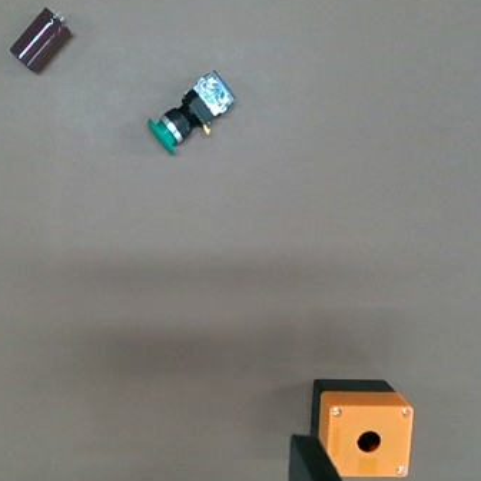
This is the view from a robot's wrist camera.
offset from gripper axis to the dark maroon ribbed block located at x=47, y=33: Left by 0.094 m, then up by 0.209 m
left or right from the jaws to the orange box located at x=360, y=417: Right
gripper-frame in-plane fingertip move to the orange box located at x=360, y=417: Right by 0.191 m, then down by 0.140 m
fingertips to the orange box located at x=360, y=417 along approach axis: 0.331 m
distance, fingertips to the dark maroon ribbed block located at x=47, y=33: 0.427 m
